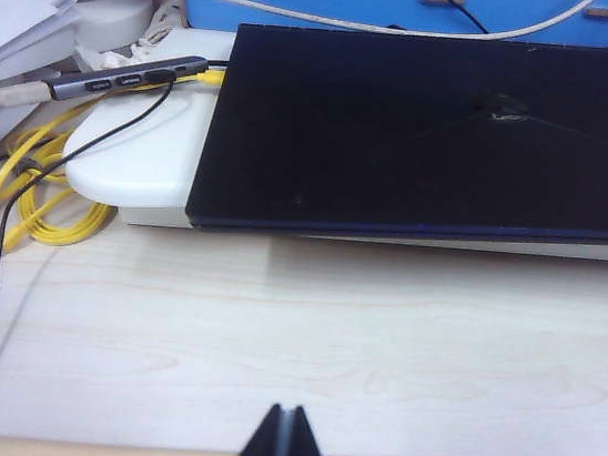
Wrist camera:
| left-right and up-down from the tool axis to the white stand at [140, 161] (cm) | left 11.3 and down 4.3 |
